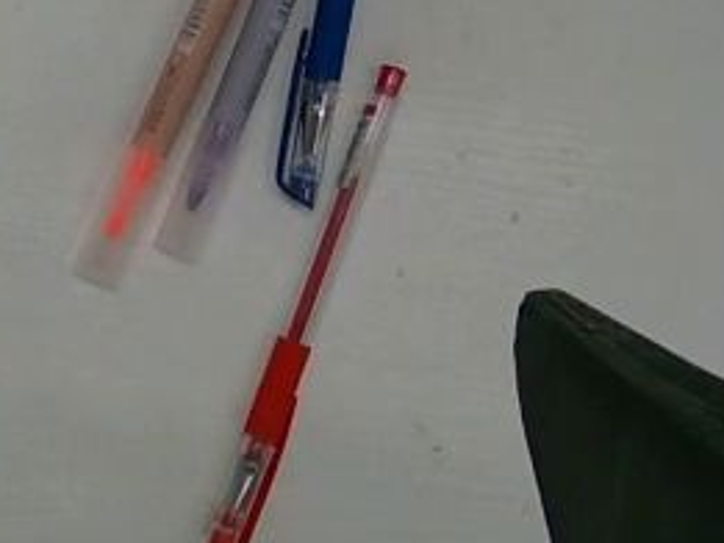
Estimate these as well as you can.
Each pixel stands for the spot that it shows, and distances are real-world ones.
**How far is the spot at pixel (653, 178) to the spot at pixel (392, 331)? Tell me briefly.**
roughly 95 millimetres

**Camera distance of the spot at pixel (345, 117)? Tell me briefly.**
311 millimetres from the camera.

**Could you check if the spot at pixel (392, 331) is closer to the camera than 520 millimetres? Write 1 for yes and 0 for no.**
1

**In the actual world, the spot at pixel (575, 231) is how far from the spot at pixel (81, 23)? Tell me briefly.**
It's about 159 millimetres.

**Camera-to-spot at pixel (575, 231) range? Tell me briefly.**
Around 338 millimetres.

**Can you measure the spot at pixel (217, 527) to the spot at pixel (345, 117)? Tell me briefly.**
The distance is about 122 millimetres.

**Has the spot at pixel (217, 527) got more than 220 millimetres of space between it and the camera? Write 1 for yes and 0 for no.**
1

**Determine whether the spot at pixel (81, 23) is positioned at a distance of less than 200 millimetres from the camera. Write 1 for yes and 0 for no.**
0

